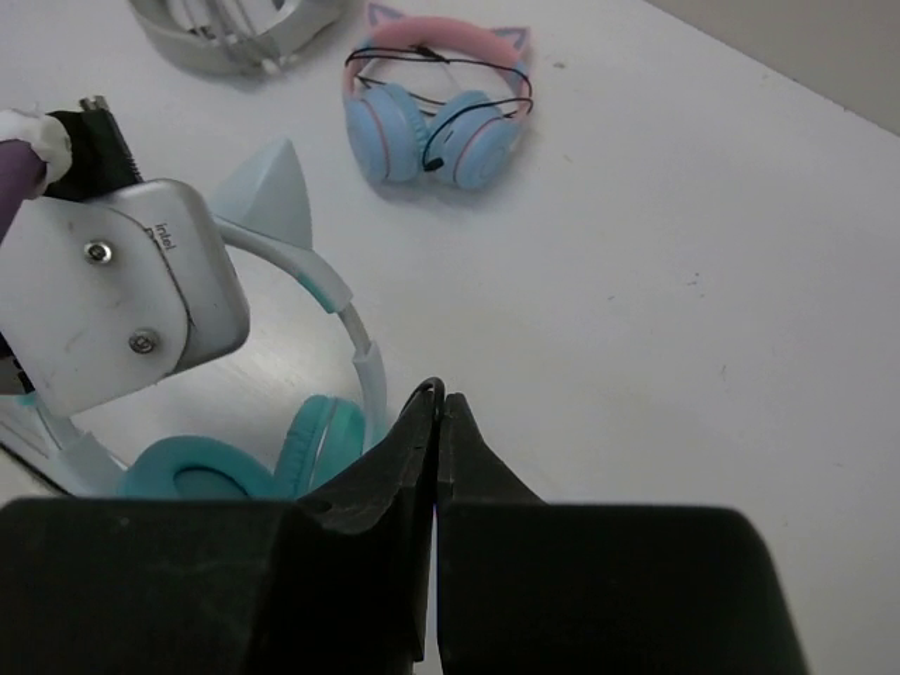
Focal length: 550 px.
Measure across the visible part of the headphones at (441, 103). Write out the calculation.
True span ≈ 17.8 cm
Edge pixels: (344, 87), (527, 117)
Span in pixels = sqrt((527 - 344)^2 + (117 - 87)^2) = 185 px
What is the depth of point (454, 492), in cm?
8.1
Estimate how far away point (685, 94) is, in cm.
58.8
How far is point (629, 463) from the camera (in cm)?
45.2
